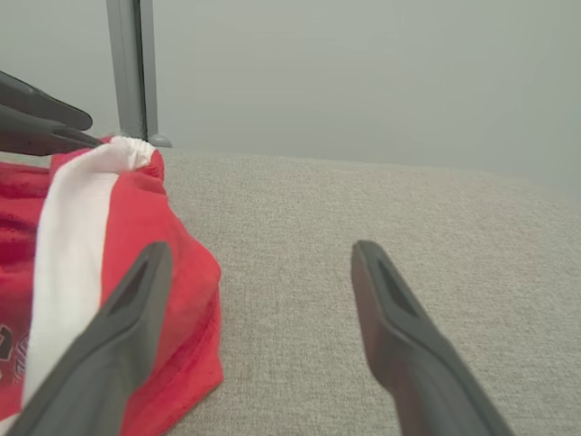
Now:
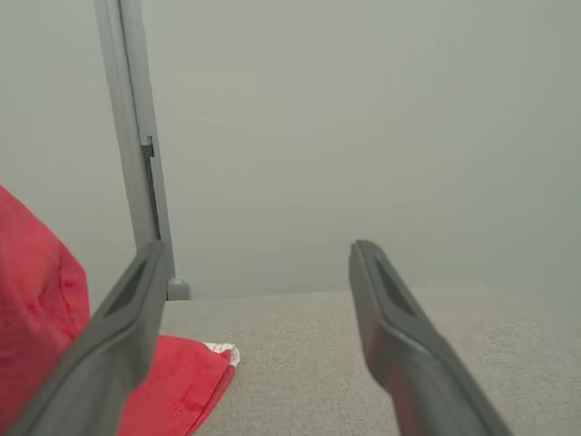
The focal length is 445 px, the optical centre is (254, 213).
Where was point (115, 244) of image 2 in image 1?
[92, 85]
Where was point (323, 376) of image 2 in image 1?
[317, 234]
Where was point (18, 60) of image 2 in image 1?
out of view
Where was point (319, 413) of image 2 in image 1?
[309, 271]
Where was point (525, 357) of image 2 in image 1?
[545, 247]
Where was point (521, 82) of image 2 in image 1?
out of view
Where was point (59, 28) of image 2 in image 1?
out of view
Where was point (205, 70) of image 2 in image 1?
out of view
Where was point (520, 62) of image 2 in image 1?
out of view
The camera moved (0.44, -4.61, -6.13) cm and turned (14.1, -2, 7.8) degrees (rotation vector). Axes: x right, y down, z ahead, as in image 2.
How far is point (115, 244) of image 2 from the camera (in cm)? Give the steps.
Same point in image 1: (92, 85)
Lens distortion: small
With the camera's turn undone = (92, 85) rotated by (-14.1, 2, -7.8) degrees = (107, 219)
Disparity in y = 219 − 244 = -25 px
Pixels from centre = 219 − 213 = 6 px
Depth = (focal length × move down − pixels from centre × move ahead) / disparity = (445 × (-4.61) − 6 × (-6.13)) / (-25) = (-2051.45 − (-36.78)) / (-25) = -2014.67 / (-25) = 80.6 cm
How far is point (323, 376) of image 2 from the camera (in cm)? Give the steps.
Same point in image 1: (317, 234)
Lens distortion: small
With the camera's turn undone = (317, 234) rotated by (-14.1, 2, -7.8) degrees = (346, 337)
Disparity in y = 337 − 376 = -39 px
Pixels from centre = 337 − 213 = 124 px
Depth = (focal length × move down − pixels from centre × move ahead) / disparity = (445 × (-4.61) − 124 × (-6.13)) / (-39) = (-2051.45 − (-760.12)) / (-39) = -1291.33 / (-39) = 33.1 cm
